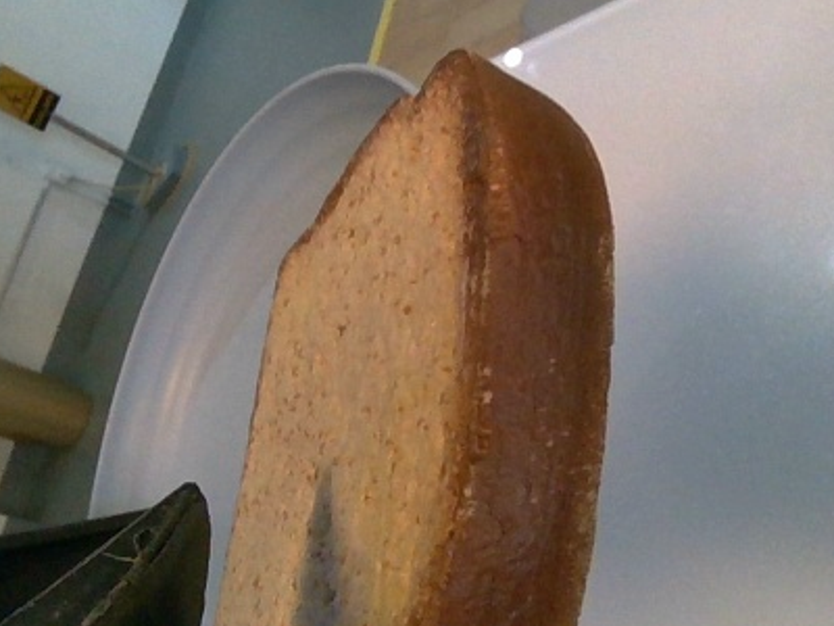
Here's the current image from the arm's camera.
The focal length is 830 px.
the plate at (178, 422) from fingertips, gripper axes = left by 11.3 cm, down by 10.0 cm and forward by 15.6 cm
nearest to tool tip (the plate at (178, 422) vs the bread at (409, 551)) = the bread
